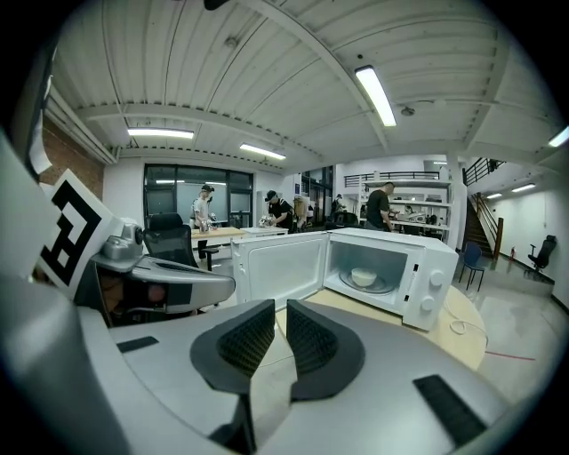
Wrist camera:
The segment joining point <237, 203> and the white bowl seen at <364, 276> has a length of 4.7 meters.
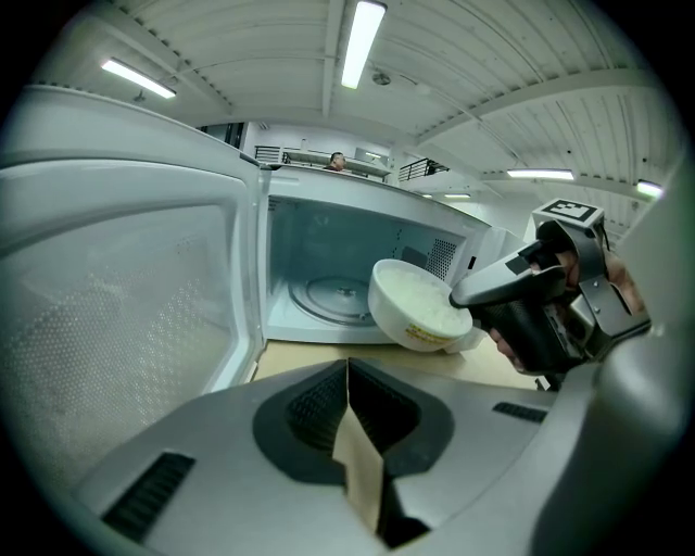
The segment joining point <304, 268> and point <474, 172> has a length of 4.9 meters.
